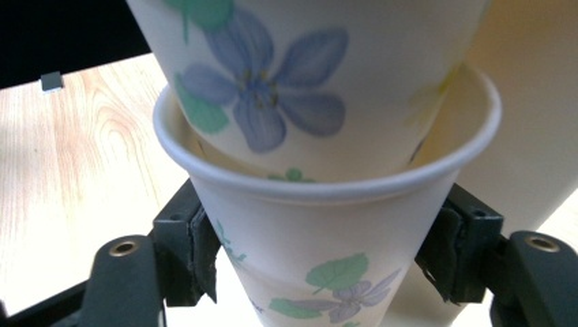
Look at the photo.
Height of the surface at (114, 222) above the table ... 0.0 cm
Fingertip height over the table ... 7.8 cm
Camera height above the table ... 16.0 cm
